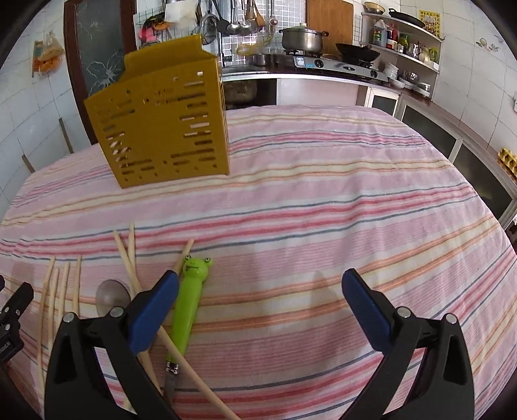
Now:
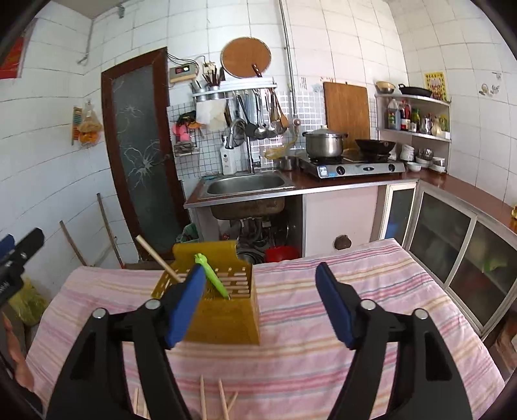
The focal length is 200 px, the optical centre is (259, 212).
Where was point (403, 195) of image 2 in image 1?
[384, 103]
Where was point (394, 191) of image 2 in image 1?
[375, 96]
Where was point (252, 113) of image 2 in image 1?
[226, 11]
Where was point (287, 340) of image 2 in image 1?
[268, 164]
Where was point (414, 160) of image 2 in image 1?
[397, 79]
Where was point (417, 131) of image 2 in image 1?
[404, 53]
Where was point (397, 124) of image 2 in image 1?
[383, 42]
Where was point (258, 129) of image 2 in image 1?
[231, 25]
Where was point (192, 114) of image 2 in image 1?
[160, 15]
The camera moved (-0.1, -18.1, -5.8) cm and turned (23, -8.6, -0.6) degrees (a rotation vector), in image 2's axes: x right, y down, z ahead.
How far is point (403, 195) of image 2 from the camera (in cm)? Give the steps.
Same point in image 1: (384, 103)
Lens distortion: too large to triangulate
Depth by eye ≈ 110.5 cm
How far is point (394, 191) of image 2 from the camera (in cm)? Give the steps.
Same point in image 1: (375, 96)
Lens distortion: too large to triangulate
Depth by eye ≈ 108.0 cm
